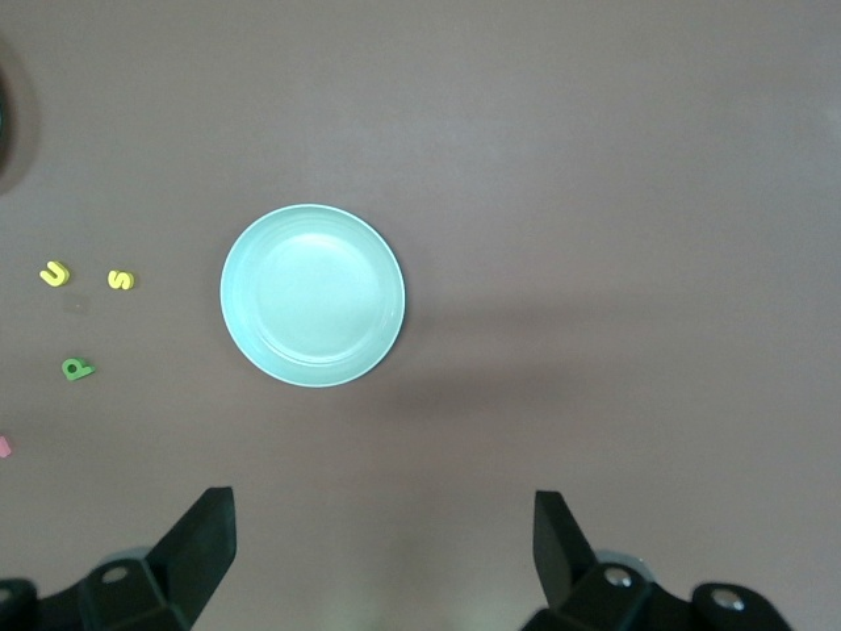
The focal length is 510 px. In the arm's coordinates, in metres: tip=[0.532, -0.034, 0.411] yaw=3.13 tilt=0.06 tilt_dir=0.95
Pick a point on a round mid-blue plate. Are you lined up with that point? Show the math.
Round mid-blue plate: at (313, 289)
Where the gripper would land: (423, 310)
Error right in the picture ≈ -0.121 m
Error up in the picture ≈ 0.025 m
Picture right, in the arm's axes = (cos(yaw), sin(yaw)) = (cos(3.13), sin(3.13)) = (-1.000, 0.012)
Picture up, in the arm's axes = (-sin(yaw), cos(yaw)) = (-0.012, -1.000)
Move = error right × picture right + error up × picture up = -0.121 × (-1.000, 0.012) + 0.025 × (-0.012, -1.000) = (0.121, -0.026) m
Target = tip + move = (0.532, -0.034) + (0.121, -0.026) = (0.653, -0.060) m
Distance to move = √(0.121² + (-0.026)²) = 0.124 m
Lined up (within 0.02 m)? 0.124 ≥ 0.02, so no
